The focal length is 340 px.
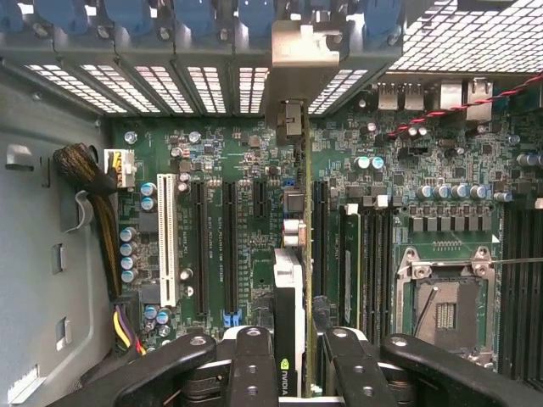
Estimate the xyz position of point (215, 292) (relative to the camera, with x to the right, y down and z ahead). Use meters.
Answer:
(-0.038, 0.059, 0.229)

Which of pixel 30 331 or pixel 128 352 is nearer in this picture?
pixel 30 331

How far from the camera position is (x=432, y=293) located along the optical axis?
238 mm

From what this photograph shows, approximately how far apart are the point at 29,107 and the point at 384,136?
193 mm

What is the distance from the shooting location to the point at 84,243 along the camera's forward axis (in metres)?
0.191

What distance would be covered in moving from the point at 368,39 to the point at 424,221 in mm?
154

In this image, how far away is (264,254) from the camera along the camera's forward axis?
231 mm

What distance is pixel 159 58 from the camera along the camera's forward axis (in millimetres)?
119

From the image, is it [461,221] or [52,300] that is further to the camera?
[461,221]

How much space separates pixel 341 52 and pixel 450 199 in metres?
0.164

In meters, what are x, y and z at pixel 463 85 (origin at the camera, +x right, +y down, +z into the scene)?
(0.122, -0.077, 0.209)

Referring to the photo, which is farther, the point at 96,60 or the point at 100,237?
the point at 100,237

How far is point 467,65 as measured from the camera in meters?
0.186

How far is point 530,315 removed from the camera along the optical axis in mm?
248

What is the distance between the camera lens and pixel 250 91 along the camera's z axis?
0.549 ft

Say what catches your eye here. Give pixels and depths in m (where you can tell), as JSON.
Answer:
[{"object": "gpu", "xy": [289, 280]}, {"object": "green motherboard", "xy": [212, 152], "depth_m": 0.224}, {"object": "CPU socket", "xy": [445, 305], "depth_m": 0.242}]

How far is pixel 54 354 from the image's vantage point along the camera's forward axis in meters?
0.159

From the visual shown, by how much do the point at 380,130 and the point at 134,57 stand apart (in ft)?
0.552
